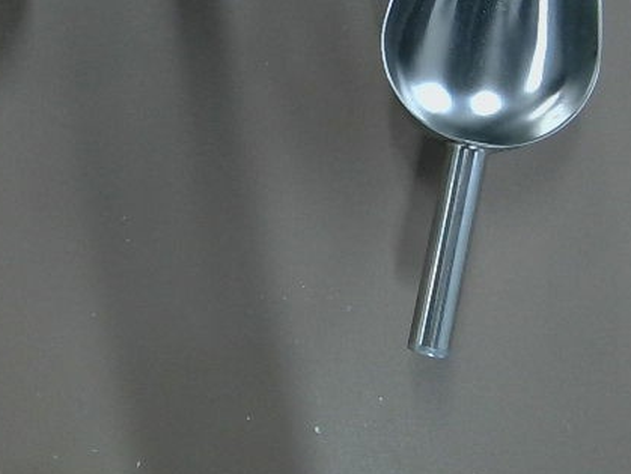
Is the spot at column 24, row 220 at less than 500 mm from the camera?
Yes.
What's the depth to the spot at column 155, row 313?
367 mm or so.
Which object, the spot at column 71, row 467 or the steel scoop at column 497, row 26, has more distance to the camera?
The spot at column 71, row 467, I'd say.
depth from camera for the spot at column 106, row 200
I'd say 363 mm.
How far away from the viewer does the spot at column 116, row 279 sit?
Depth: 367 mm.
Please report the distance between the lens and the spot at column 554, row 294.
The spot at column 554, row 294 sits about 356 mm away.
